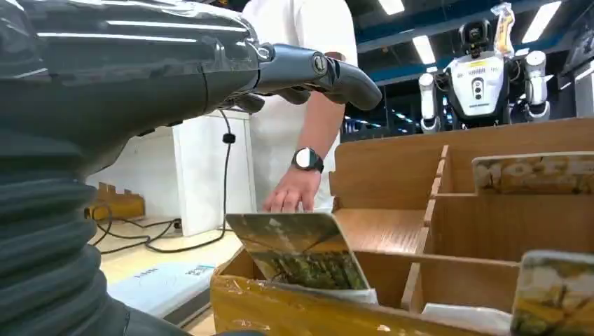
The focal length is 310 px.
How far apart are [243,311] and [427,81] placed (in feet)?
6.619

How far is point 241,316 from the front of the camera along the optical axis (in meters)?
0.147

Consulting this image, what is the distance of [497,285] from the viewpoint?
0.118 metres

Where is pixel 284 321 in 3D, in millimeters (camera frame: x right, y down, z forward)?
(-5, 66, 133)

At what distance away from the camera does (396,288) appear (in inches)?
5.44

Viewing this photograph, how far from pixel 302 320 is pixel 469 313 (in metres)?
0.063

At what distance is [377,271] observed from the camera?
143 millimetres

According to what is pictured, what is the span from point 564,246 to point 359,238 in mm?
117

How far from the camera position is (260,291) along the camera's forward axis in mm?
140

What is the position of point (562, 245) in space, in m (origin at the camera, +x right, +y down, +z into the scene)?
(0.123, 0.035, 0.139)

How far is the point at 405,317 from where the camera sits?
0.106m

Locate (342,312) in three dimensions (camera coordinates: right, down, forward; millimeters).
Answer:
(18, 55, 118)

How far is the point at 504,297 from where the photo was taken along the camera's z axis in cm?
11.7

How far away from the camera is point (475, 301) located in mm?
122

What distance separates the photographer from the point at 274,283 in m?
0.138
